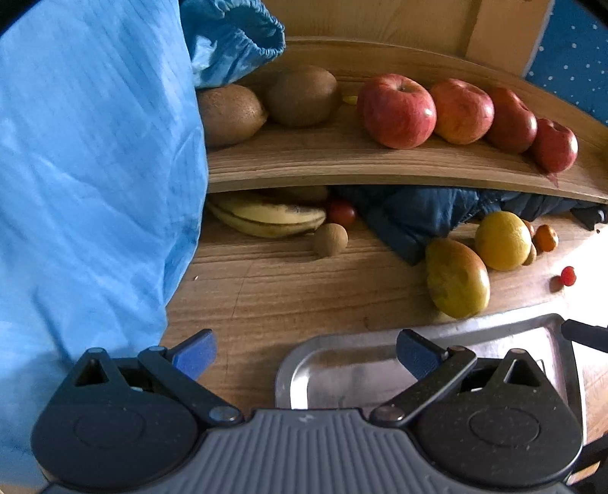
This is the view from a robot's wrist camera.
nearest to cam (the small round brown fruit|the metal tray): the metal tray
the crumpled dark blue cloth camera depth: 0.228m
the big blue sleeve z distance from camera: 0.118m
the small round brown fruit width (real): 0.029m
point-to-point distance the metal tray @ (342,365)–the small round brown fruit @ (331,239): 0.099m
